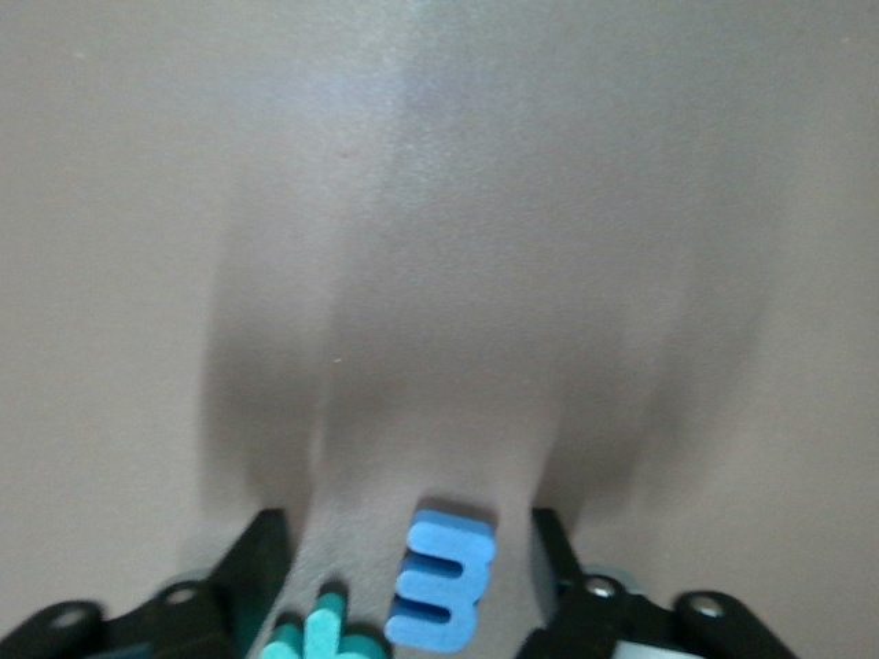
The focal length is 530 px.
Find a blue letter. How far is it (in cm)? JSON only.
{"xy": [442, 580], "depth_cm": 14.5}
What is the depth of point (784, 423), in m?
0.147
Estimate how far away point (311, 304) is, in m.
0.143
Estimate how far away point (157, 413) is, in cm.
14.7
